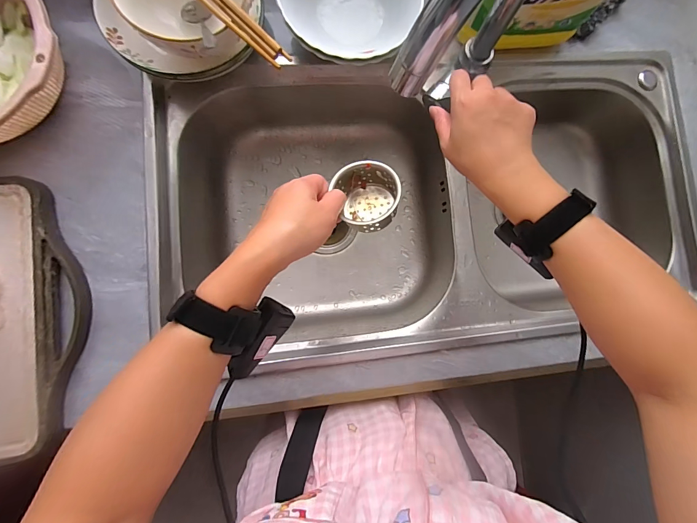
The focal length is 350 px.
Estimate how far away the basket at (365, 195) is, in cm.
37.8
